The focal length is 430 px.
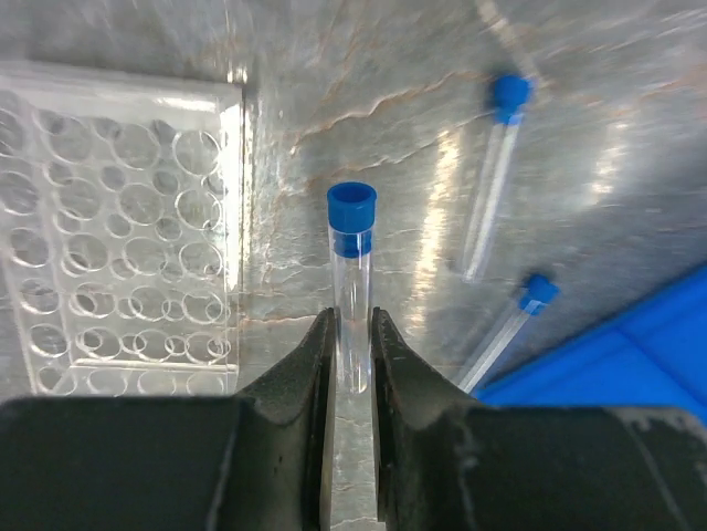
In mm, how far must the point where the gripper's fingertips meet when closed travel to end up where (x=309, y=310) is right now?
57

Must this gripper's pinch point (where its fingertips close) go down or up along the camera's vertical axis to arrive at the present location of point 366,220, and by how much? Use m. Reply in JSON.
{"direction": "up", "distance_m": 0.031}

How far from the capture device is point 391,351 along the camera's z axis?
0.10 m

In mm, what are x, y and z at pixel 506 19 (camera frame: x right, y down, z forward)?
(54, -90, 157)

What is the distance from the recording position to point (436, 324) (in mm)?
212

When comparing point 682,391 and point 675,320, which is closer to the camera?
point 682,391

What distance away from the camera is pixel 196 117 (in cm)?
15.4

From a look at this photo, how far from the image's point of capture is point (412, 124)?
0.558 ft

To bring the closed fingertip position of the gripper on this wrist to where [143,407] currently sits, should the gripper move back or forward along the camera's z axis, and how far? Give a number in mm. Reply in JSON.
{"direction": "back", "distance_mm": 115}

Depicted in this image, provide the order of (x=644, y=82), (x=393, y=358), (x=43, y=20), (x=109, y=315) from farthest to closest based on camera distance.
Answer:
(x=109, y=315)
(x=644, y=82)
(x=43, y=20)
(x=393, y=358)

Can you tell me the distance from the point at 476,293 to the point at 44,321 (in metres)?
0.20

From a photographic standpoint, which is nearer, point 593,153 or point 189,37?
point 189,37

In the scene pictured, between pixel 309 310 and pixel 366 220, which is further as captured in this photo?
pixel 309 310

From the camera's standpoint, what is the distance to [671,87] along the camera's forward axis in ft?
0.56

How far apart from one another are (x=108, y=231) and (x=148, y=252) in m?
0.02

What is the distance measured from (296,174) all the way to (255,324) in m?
0.07

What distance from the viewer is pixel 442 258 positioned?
0.20 metres

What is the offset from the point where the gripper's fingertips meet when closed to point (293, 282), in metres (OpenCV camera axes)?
(-0.028, -0.012, 0.046)

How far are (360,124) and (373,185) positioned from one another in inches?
0.98

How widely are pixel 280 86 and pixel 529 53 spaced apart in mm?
95

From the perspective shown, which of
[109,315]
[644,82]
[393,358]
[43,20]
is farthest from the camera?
[109,315]

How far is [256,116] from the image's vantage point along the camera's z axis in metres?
0.16

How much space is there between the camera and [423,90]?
165 millimetres

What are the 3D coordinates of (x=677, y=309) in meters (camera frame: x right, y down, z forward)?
(0.149, 0.020, 0.200)

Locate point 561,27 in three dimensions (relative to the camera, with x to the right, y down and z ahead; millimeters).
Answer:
(75, -89, 159)

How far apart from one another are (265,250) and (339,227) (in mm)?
81

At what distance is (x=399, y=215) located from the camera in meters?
0.19
